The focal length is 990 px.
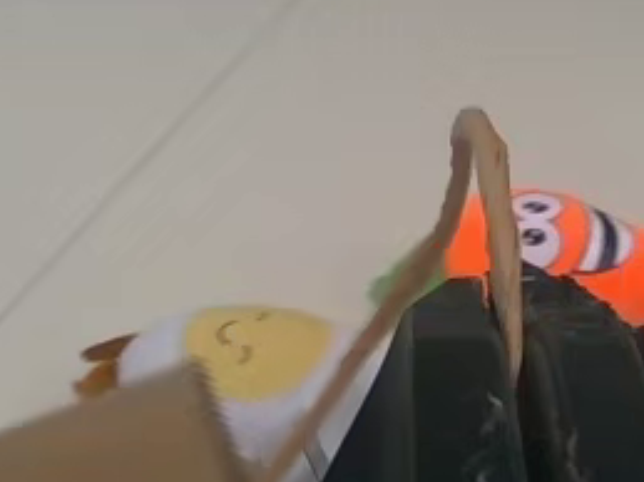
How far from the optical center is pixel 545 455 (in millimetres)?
65

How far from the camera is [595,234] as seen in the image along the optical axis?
13.56 inches

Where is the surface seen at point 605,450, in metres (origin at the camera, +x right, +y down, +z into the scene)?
(0.019, 0.014, 0.063)

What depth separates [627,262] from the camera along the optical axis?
0.342 meters

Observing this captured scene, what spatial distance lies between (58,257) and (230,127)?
4.69 inches

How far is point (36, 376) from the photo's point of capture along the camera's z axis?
1.173 ft

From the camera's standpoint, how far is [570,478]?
0.062 m

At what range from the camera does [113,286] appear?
394 millimetres

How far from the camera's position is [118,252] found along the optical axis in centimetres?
41.1

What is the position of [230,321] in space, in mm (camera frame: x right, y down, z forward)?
(-27, 25, 305)

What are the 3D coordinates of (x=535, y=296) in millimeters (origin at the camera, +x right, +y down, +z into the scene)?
(18, 5, 80)

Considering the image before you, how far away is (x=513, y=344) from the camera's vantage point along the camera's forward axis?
0.248 feet

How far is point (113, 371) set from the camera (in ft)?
1.070
